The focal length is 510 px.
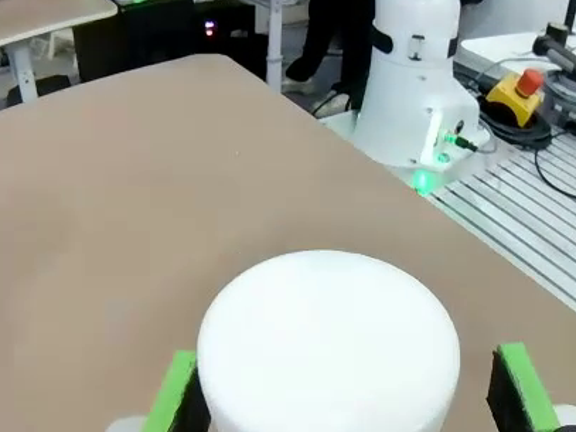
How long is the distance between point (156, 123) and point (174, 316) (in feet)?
0.879

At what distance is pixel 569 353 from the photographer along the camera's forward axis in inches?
11.40

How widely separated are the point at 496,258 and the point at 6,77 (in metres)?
3.149

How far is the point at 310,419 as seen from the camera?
0.083 metres

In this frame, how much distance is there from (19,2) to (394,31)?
59.04 inches

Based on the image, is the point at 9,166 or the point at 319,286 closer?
the point at 319,286

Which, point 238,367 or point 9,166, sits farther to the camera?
point 9,166

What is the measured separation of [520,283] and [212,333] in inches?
12.04

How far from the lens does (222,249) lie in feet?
1.236

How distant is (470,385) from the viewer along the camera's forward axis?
27.7 cm

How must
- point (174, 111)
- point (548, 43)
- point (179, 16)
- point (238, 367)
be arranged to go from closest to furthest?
point (238, 367) → point (174, 111) → point (548, 43) → point (179, 16)

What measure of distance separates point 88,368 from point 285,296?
9.28 inches

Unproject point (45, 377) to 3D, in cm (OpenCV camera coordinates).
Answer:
(-15.1, 9.7, 28.3)

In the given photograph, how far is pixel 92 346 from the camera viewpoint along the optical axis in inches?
11.95

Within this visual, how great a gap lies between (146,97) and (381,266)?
52.9 cm

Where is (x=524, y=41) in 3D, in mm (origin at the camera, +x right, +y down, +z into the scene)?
(539, -409, 1053)

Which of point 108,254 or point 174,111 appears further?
point 174,111

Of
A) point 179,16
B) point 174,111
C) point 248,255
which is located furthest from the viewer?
point 179,16

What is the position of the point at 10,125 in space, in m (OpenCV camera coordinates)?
(-0.327, -0.104, 0.537)

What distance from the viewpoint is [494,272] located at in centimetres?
35.2

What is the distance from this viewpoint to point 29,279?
0.349m

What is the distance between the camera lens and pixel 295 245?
379 mm

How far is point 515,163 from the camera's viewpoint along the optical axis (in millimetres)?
721
